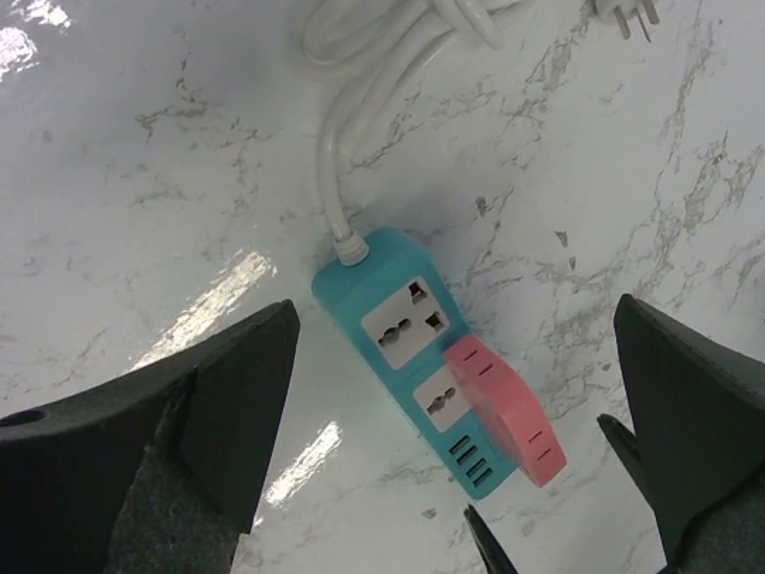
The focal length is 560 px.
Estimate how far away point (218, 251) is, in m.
0.23
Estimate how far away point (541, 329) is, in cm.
33.7
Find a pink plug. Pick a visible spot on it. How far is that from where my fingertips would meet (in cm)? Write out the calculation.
Where the fingertips would meet: at (454, 315), depth: about 14.9 cm
Pink plug: at (510, 410), depth: about 22.0 cm
Forward = object depth - fingertip depth = 22.0 - 14.9 = 7.1 cm
Right of the fingertips: about 2.2 cm
Down from the fingertips: about 4.7 cm
Total distance = sqrt(forward^2 + right^2 + down^2) = sqrt(7.1^2 + 2.2^2 + 4.7^2) = 8.8 cm
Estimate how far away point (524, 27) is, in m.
0.27
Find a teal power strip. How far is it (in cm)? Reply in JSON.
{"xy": [390, 301], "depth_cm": 24.0}
